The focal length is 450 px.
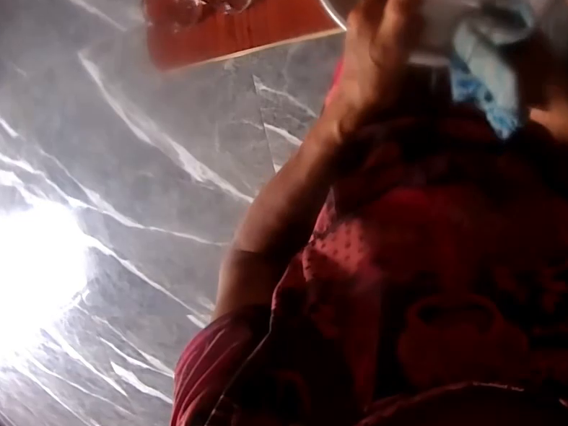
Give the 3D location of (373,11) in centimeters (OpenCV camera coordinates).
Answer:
(6.6, -15.5, 31.3)

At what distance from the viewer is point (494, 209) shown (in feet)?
0.968

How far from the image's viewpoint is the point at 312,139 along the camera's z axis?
376 mm

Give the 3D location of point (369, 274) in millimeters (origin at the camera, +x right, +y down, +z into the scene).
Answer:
(56, 42, 297)

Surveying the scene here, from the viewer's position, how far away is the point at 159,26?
0.556 metres

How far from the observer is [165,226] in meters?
1.187

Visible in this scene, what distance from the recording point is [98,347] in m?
1.454

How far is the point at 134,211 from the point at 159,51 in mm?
718

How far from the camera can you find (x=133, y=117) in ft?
3.828

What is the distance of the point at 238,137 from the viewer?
1064 millimetres

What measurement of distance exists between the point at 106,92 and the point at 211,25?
0.773 metres

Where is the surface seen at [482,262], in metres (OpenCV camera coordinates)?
(0.121, 0.035, 0.258)

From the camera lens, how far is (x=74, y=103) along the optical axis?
4.028 ft

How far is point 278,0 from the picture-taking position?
0.518 metres

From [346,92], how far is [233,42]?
0.257 m
